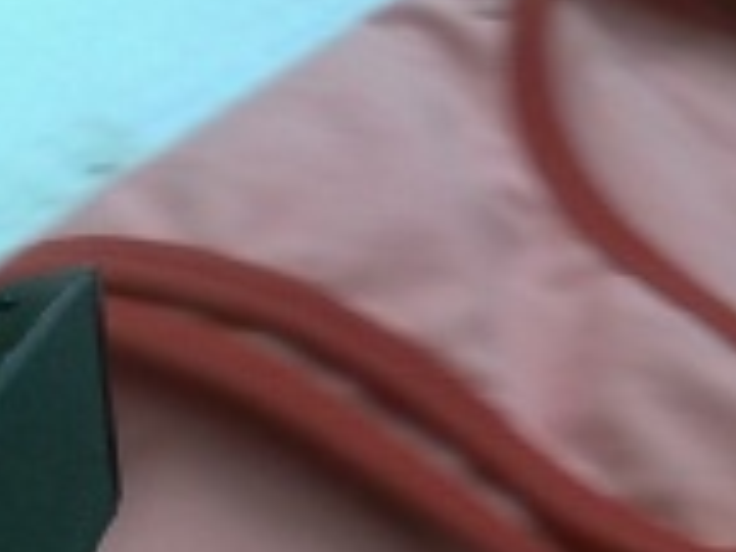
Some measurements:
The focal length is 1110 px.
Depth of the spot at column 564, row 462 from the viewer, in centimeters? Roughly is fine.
17 cm
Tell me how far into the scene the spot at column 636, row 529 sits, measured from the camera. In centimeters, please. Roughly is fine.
16 cm
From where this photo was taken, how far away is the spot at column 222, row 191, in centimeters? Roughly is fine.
21 cm
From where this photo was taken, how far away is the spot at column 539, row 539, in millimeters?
156 mm
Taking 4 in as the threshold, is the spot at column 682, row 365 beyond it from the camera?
Yes
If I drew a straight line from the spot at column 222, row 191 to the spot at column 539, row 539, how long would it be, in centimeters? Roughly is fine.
9 cm
